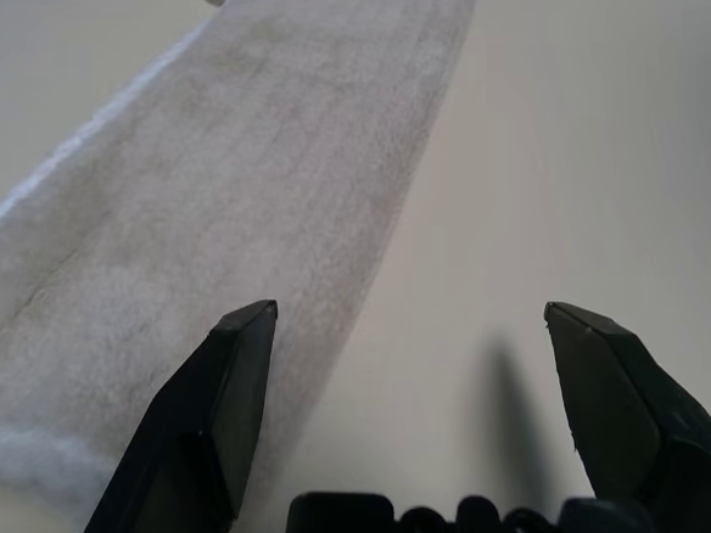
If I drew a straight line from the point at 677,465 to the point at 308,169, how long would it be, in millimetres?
158 mm

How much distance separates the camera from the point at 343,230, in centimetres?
18.4 cm

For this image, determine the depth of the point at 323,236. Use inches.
7.1 in

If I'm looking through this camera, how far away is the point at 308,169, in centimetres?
19.7 cm

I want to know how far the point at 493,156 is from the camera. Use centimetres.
21.4 cm

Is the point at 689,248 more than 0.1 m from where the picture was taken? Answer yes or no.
yes

